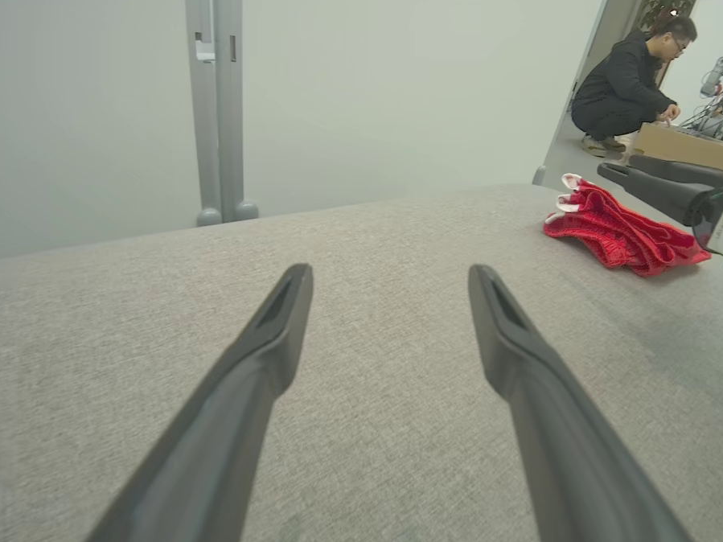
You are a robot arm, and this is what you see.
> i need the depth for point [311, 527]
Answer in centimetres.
16 centimetres.
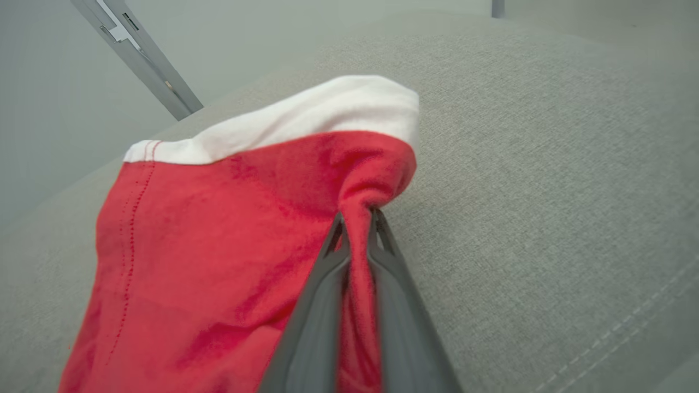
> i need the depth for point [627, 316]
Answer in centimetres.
11 centimetres.
